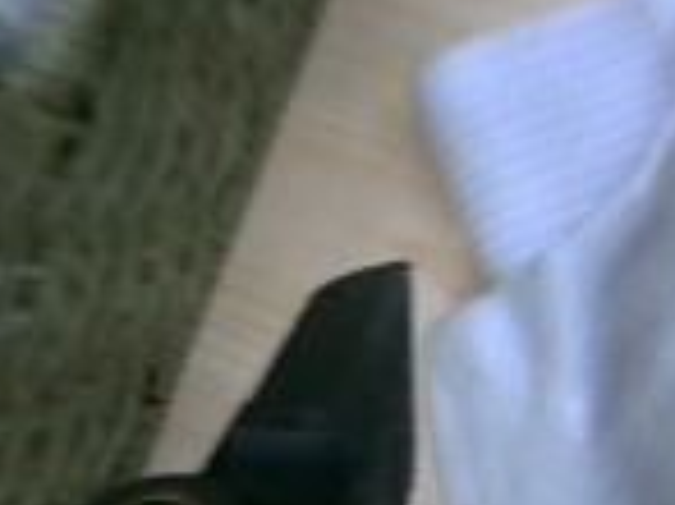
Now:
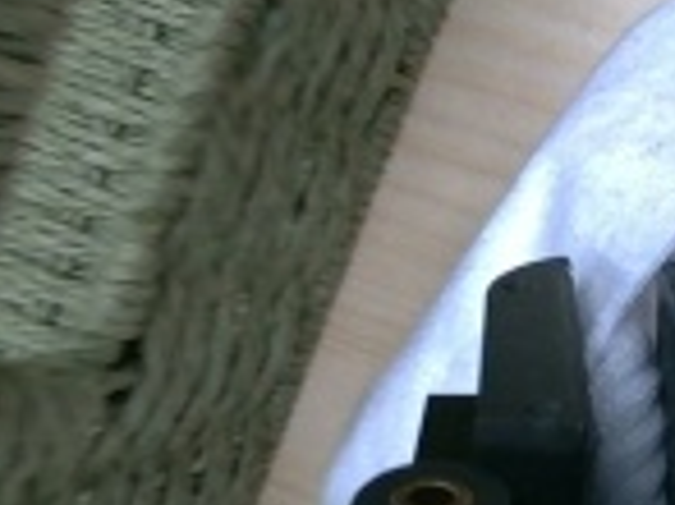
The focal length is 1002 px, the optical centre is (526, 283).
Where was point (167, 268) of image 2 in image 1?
[116, 25]
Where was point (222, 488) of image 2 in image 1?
[173, 284]
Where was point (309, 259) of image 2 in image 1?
[261, 53]
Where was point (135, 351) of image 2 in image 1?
[86, 103]
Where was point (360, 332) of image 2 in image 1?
[312, 141]
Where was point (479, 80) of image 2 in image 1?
out of view
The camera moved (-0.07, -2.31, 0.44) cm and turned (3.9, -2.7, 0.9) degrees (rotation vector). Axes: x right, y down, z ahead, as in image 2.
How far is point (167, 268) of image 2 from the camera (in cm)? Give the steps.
Same point in image 1: (116, 25)
Lens distortion: small
With the camera's turn undone = (116, 25) rotated by (-3.9, 2.7, -0.9) degrees = (172, 106)
Parallax in y = 106 − 268 = -162 px
Pixels from centre = 106 − 283 = -177 px
Depth = (focal length × move down − pixels from centre × move ahead) / parallax = (1002 × (-2.31) − (-177) × 0.44) / (-162) = (-2314.62 − (-77.88)) / (-162) = -2236.74 / (-162) = 13.8 cm
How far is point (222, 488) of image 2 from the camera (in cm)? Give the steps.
Same point in image 1: (173, 284)
Lens distortion: small
With the camera's turn undone = (173, 284) rotated by (-3.9, 2.7, -0.9) degrees = (225, 357)
Parallax in y = 357 − 488 = -131 px
Pixels from centre = 357 − 283 = 74 px
Depth = (focal length × move down − pixels from centre × move ahead) / parallax = (1002 × (-2.31) − 74 × 0.44) / (-131) = (-2314.62 − 32.56) / (-131) = -2347.18 / (-131) = 17.9 cm
